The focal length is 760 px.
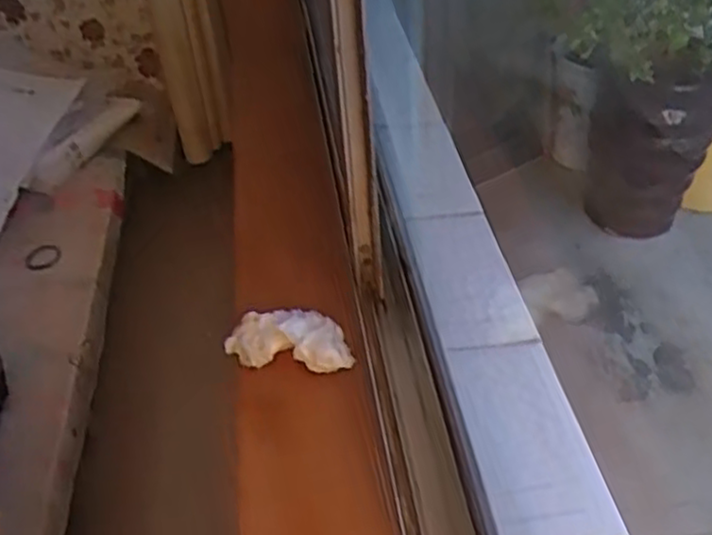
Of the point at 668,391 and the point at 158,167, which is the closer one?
the point at 668,391

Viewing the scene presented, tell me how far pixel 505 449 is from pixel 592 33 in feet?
4.79

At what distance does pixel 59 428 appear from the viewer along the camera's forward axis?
1.38m

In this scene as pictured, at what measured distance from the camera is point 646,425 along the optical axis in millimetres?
1647

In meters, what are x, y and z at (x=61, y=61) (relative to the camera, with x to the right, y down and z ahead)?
(-1.040, -0.726, 2.685)

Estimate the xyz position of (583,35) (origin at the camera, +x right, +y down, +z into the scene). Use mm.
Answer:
(513, -524, 1717)

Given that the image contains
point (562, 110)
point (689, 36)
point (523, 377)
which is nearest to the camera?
point (523, 377)

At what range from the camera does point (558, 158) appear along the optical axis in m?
2.28

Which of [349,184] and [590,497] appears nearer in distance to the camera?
[590,497]

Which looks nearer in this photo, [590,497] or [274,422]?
[590,497]

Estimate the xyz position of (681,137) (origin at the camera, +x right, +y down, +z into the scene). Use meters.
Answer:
(0.807, -0.322, 1.885)

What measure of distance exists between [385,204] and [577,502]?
0.948 feet

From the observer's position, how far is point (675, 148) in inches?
73.44

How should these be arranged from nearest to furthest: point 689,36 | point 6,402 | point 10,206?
1. point 6,402
2. point 689,36
3. point 10,206

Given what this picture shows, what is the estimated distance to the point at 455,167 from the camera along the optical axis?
2.602 ft

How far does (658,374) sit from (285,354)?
1405 mm

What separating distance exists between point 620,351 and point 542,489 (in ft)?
4.30

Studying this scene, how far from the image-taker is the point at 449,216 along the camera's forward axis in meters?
0.84

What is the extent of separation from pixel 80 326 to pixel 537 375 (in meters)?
1.11

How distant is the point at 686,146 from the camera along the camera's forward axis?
74.52 inches

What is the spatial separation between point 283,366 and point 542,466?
0.766ft

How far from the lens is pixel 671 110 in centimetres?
182.5

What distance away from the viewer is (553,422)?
614mm
